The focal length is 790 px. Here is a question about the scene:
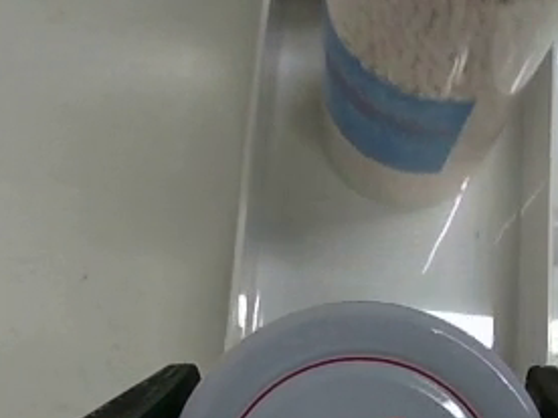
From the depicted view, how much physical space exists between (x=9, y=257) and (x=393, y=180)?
0.429 feet

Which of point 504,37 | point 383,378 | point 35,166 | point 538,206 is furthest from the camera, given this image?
point 35,166

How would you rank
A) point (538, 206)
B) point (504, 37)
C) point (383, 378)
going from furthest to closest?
point (538, 206) > point (504, 37) > point (383, 378)

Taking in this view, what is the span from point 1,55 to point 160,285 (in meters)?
0.101

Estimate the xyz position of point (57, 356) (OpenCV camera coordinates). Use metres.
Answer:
(-0.072, 0.048, 0.265)

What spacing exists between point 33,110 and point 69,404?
0.339ft

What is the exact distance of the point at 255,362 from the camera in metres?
0.126

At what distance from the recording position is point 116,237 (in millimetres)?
276

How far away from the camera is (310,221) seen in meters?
0.272

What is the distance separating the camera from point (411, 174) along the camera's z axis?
0.236 m

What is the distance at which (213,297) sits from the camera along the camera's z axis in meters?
0.268

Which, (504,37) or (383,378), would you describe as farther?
(504,37)

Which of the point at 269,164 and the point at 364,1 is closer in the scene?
the point at 364,1

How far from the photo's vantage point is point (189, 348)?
26.3cm

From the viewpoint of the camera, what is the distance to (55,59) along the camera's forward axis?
296 millimetres

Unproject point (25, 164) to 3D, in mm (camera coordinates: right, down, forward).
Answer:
(-85, -14, 285)

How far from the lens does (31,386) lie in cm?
26.2

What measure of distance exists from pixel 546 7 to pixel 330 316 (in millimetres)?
75

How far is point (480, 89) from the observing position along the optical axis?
0.596 feet

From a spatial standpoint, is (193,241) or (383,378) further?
(193,241)

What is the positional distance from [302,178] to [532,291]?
88 millimetres

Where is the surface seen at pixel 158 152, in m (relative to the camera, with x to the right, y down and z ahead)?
(-0.041, -0.019, 0.284)

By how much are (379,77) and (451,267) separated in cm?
9.7
